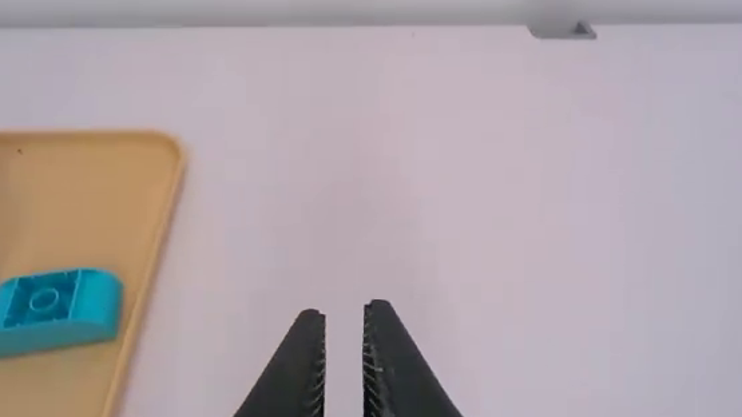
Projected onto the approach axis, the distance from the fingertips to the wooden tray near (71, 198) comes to 0.219 m.
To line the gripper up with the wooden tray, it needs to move 0.178 m to the left.
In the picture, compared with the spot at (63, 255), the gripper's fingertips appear lower.
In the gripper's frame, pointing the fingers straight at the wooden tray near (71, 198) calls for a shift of 0.178 m to the left and 0.109 m down.
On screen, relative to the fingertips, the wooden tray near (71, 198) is higher.
